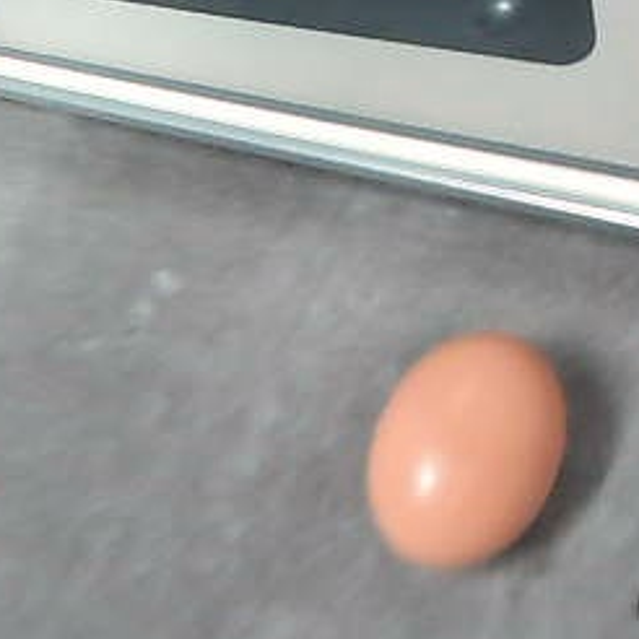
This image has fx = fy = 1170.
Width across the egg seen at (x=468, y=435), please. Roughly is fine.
~4 cm
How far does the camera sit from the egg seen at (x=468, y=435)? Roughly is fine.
~27 cm
